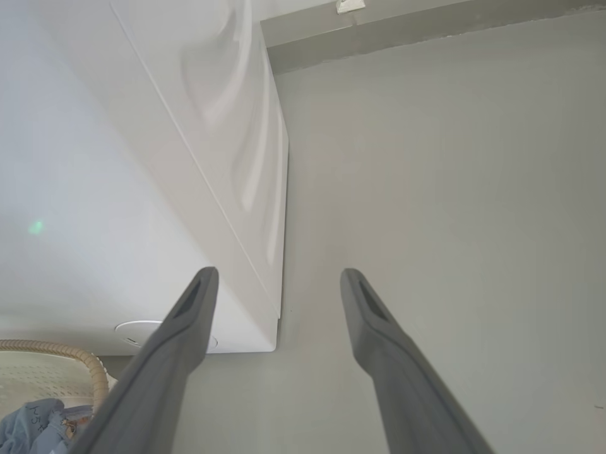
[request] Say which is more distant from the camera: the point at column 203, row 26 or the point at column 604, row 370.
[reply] the point at column 604, row 370
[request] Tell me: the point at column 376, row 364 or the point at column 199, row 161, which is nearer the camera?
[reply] the point at column 376, row 364
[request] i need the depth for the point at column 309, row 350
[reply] 0.383 m
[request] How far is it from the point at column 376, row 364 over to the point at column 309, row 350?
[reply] 0.328 m
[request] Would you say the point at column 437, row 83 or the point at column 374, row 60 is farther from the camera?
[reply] the point at column 374, row 60
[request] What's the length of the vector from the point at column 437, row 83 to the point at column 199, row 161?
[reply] 0.687 m
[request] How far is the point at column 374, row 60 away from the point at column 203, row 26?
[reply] 0.711 m
